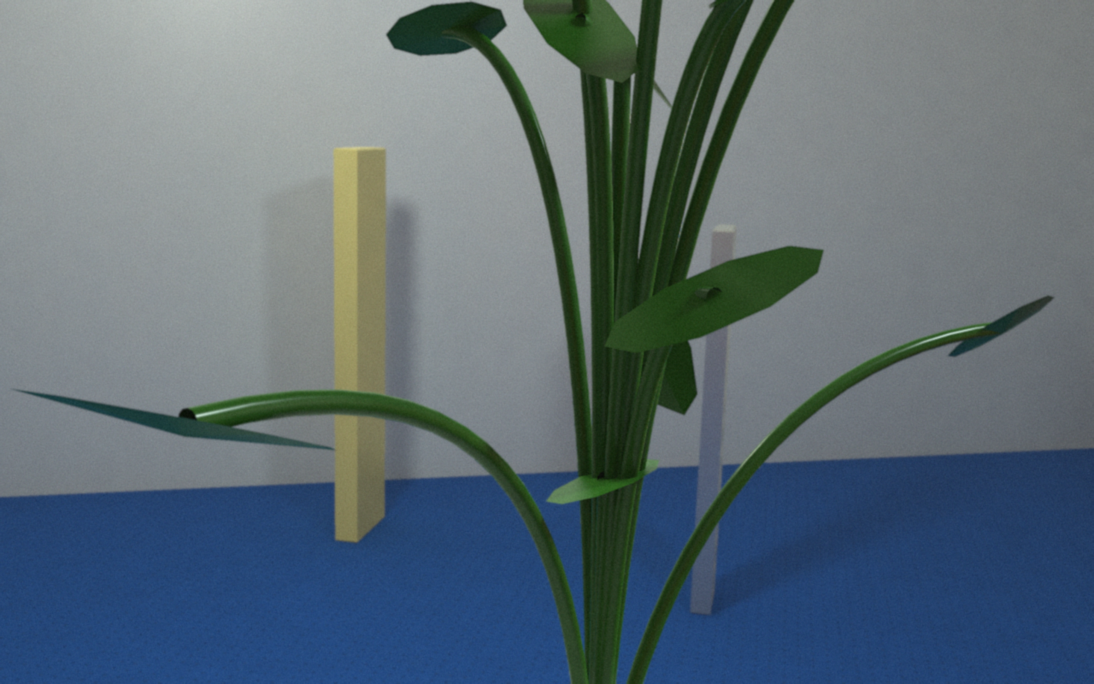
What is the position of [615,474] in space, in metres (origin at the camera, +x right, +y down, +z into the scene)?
(0.015, 0.029, 0.252)

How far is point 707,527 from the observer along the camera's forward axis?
277mm

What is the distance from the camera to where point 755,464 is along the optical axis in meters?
0.28

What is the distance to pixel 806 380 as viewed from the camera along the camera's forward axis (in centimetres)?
359.0

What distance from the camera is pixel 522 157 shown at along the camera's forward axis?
323.9cm

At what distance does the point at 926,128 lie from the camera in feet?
11.56

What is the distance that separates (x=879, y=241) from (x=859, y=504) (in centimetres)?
85.1

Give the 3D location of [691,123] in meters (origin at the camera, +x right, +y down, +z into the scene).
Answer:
(0.030, -0.045, 0.237)

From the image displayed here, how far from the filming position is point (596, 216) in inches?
9.64

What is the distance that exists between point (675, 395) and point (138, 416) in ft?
0.52

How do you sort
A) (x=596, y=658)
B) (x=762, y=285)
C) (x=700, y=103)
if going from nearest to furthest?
(x=762, y=285) < (x=700, y=103) < (x=596, y=658)

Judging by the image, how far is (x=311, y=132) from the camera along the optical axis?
3.09 m

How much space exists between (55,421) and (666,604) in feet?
10.20

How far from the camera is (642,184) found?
0.23 m

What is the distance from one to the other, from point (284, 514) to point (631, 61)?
2.92m

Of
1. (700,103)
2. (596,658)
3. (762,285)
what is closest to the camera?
(762,285)

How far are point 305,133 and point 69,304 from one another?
2.530 ft

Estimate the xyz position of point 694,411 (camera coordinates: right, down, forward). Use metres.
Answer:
(0.455, 0.215, 3.517)

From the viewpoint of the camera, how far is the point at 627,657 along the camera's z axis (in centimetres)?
225.6

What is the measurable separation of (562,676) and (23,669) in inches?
39.82

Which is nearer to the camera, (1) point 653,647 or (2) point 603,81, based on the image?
(2) point 603,81

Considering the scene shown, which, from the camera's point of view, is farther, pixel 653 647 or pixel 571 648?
pixel 653 647

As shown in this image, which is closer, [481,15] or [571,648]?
[571,648]
